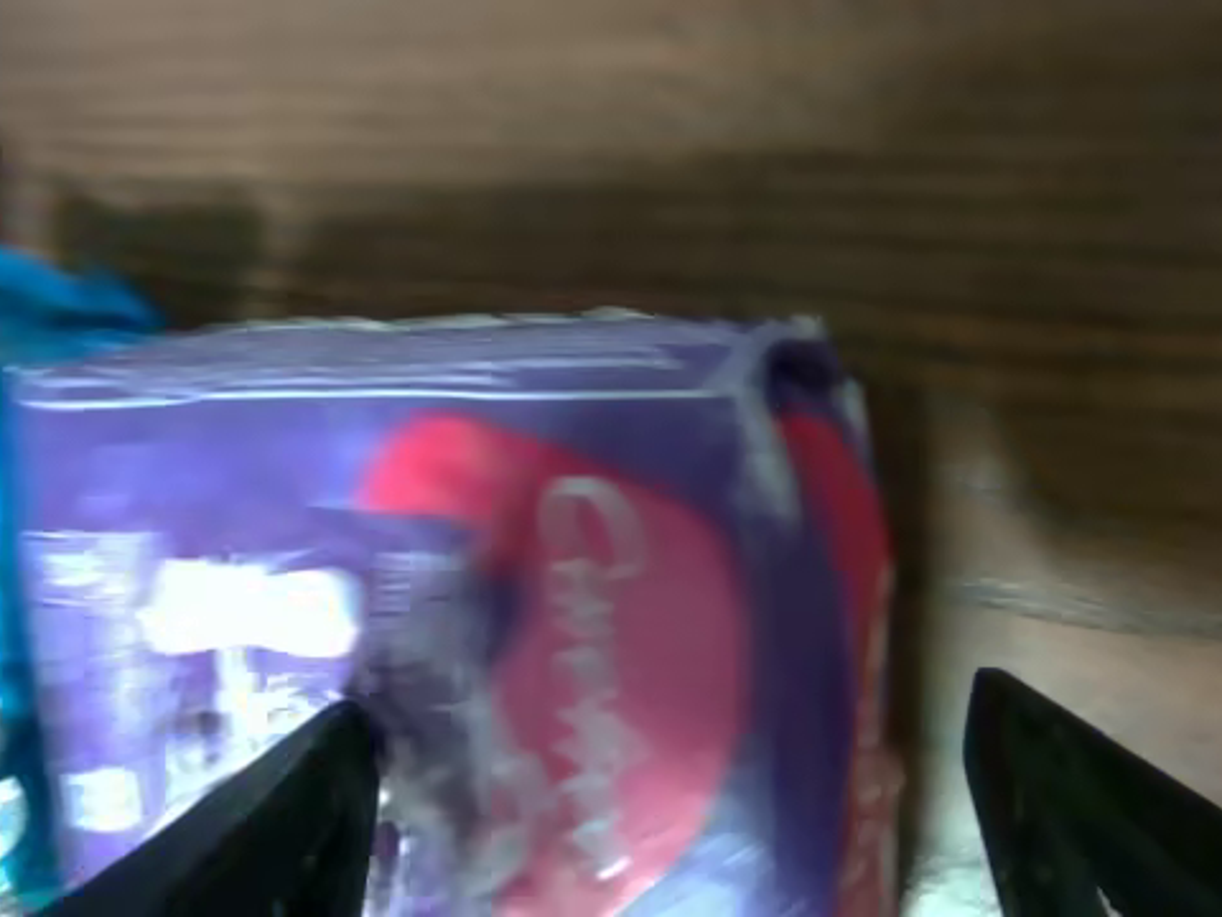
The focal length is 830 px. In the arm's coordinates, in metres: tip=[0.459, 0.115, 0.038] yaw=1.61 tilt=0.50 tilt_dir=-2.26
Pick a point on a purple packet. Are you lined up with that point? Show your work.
Purple packet: pixel (479, 612)
Spot straight below the gripper: (645, 758)
Error right in the picture ≈ -0.014 m
Error up in the picture ≈ 0.019 m
Picture right, in the arm's axes = (cos(yaw), sin(yaw)) = (cos(1.61), sin(1.61)) = (-0.039, 0.999)
Picture up, in the arm's axes = (-sin(yaw), cos(yaw)) = (-0.999, -0.039)
Move = error right × picture right + error up × picture up = -0.014 × (-0.039, 0.999) + 0.019 × (-0.999, -0.039) = (-0.018, -0.015) m
New position = tip + move = (0.459, 0.115) + (-0.018, -0.015) = (0.441, 0.100) m
Length of the move = √((-0.018)² + (-0.015)²) = 0.023 m
Lined up (within 0.02 m)? 0.023 ≥ 0.02, so no
